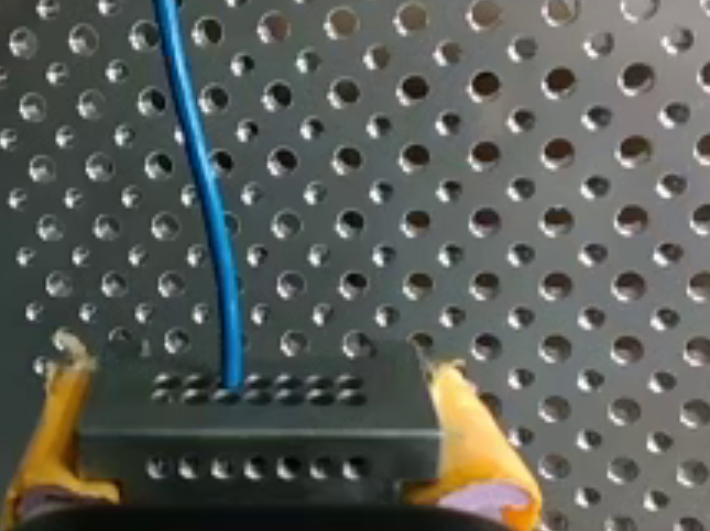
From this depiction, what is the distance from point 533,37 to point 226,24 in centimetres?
8.8

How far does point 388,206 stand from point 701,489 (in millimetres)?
130

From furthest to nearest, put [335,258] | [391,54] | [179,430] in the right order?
[335,258] → [391,54] → [179,430]

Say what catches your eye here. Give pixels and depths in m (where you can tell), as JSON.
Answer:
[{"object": "black connector", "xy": [259, 417], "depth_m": 0.112}, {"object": "blue cable", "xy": [193, 126]}]

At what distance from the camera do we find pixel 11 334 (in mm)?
334

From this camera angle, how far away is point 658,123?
0.944ft

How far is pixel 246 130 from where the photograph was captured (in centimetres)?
30.4

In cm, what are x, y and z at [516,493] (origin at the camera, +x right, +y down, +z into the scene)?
(1.8, 2.6, 11.5)

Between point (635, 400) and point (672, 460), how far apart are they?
23 mm

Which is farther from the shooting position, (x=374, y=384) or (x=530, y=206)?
(x=530, y=206)

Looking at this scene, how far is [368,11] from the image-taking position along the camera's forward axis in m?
0.29

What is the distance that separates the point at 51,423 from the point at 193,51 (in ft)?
0.65

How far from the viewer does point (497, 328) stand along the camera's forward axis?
0.31 meters

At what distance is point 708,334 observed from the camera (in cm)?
30.5

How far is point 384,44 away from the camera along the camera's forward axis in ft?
0.95

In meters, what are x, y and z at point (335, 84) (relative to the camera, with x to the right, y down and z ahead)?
(-0.006, -0.054, 0.295)

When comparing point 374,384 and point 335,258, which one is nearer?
point 374,384

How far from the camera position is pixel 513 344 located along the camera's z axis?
0.31m
